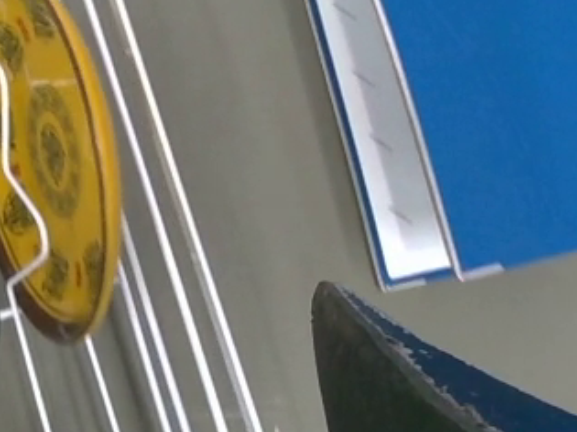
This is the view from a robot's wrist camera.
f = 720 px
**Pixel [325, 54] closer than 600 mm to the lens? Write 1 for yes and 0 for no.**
1

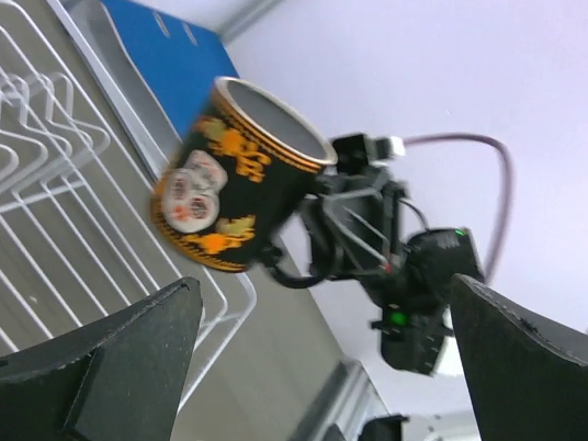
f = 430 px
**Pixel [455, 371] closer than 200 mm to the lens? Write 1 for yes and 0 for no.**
0

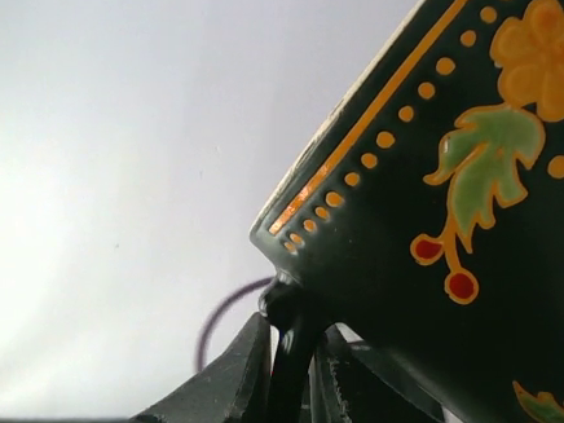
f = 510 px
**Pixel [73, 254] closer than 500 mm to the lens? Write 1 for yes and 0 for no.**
0

